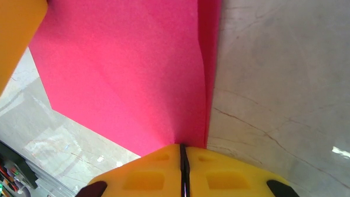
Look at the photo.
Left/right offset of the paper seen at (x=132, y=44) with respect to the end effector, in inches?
Left: 0.7 inches
